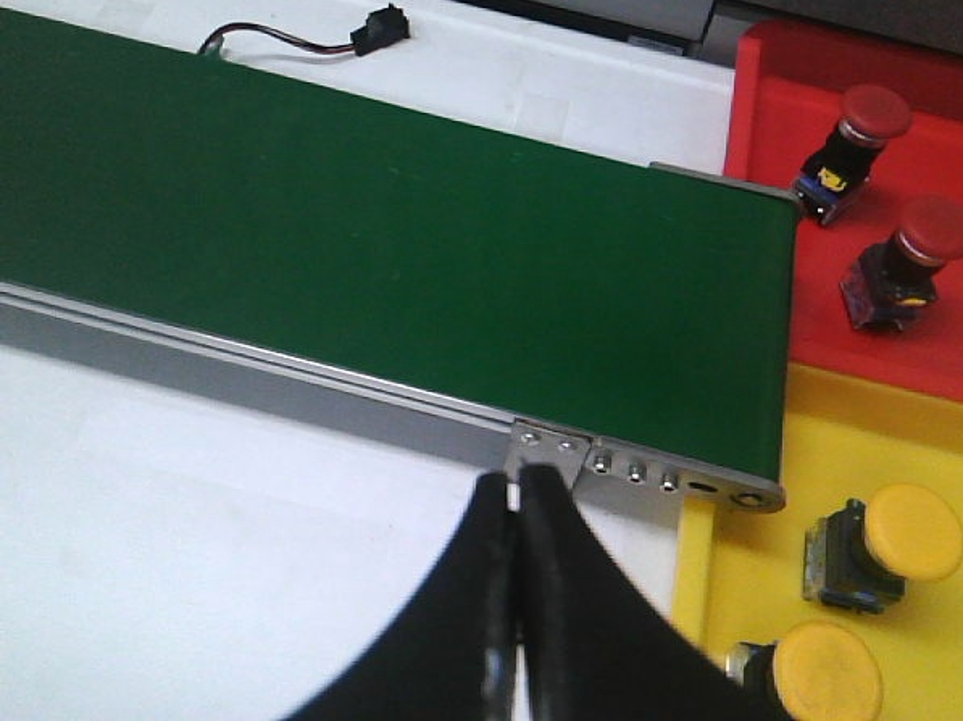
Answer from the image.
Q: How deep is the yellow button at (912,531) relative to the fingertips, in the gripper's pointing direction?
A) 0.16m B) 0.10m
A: A)
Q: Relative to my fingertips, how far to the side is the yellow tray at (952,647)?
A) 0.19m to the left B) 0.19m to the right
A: B)
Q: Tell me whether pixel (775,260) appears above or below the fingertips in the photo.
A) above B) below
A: A)
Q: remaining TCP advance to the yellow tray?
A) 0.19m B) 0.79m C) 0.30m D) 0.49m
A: A)
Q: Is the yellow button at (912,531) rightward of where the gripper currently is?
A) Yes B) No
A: A)
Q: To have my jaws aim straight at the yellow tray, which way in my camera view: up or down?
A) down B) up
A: A)
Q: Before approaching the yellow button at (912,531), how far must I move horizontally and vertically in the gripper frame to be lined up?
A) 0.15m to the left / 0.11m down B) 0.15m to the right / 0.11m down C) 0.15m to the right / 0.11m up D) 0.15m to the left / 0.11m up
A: B)
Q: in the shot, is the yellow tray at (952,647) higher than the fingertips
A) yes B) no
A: B)
